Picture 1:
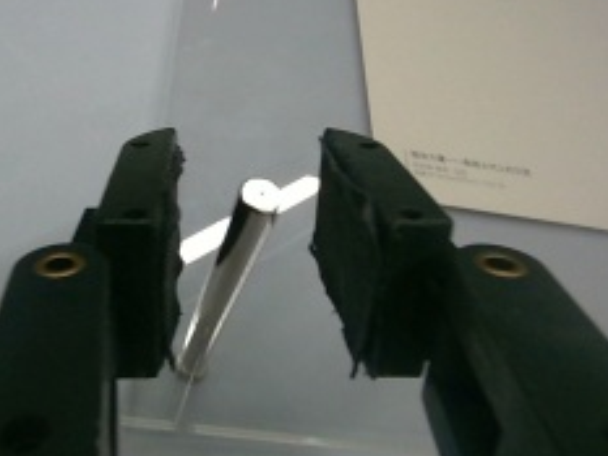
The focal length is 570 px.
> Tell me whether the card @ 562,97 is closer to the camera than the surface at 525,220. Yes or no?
No
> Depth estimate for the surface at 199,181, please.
Around 160 millimetres.
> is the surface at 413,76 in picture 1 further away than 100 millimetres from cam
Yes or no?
Yes
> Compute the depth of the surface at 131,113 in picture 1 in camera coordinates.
Estimated at 167 millimetres.
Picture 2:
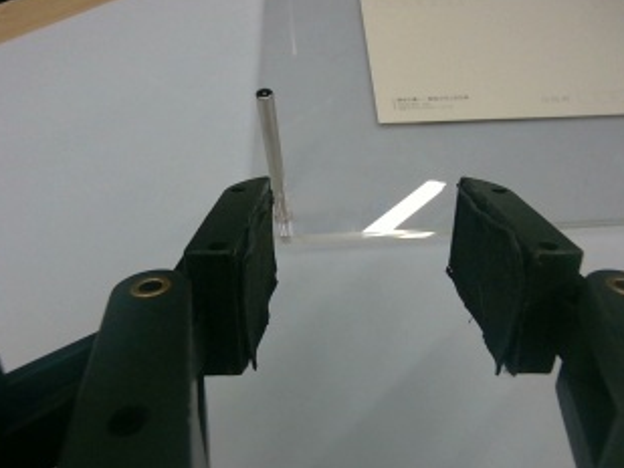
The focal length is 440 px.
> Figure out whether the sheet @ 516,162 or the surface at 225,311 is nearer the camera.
It's the surface at 225,311.
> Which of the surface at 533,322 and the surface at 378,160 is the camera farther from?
Farther: the surface at 378,160
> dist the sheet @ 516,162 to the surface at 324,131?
Estimated: 99 millimetres.
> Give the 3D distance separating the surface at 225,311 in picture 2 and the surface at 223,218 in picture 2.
I get 19 millimetres.
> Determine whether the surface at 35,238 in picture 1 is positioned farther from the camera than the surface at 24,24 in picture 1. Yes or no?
No
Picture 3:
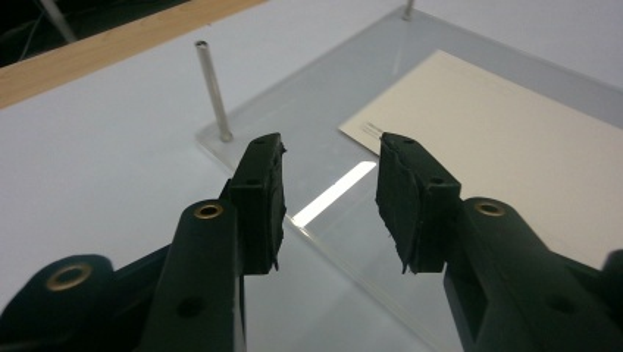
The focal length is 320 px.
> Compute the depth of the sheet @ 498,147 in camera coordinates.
Somewhere near 210 millimetres.
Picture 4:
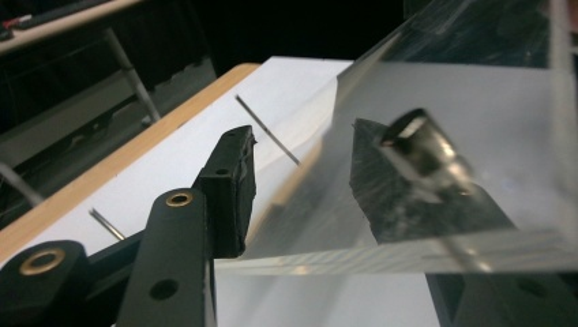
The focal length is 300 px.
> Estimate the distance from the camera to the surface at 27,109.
The surface at 27,109 sits about 1587 millimetres away.
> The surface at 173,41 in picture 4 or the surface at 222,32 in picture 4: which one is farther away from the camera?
The surface at 173,41 in picture 4 is farther.
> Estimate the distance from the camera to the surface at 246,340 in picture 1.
The surface at 246,340 in picture 1 sits about 138 millimetres away.
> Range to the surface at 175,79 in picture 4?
Looks like 2507 millimetres.
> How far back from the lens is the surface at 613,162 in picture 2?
208 millimetres or so.
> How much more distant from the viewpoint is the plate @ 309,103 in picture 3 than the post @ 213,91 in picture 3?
Just about 50 millimetres.
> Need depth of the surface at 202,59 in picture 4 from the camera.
The depth is 2680 millimetres.
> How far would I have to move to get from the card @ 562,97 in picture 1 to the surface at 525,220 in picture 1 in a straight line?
That's roughly 66 millimetres.
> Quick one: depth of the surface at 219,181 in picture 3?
Approximately 192 millimetres.
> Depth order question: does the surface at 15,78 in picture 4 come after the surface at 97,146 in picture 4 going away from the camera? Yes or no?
No
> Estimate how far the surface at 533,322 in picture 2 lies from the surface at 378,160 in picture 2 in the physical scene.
approx 150 millimetres
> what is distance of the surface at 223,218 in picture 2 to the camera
That's 89 millimetres.
